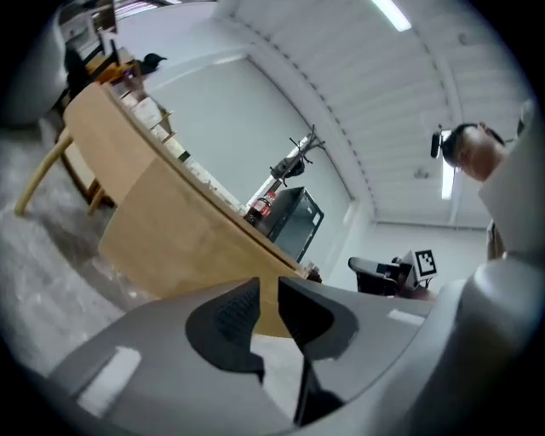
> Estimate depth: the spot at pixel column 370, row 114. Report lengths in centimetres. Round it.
Close to 143 cm.
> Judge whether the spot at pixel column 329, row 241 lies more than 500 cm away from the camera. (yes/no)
No
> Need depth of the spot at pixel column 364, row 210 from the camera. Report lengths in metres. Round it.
Depth: 2.66 m.
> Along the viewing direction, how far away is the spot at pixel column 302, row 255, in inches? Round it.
Depth: 41 in.
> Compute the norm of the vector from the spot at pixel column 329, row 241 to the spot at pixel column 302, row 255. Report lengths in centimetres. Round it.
148 cm or so.
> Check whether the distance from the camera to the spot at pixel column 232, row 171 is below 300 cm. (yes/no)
Yes
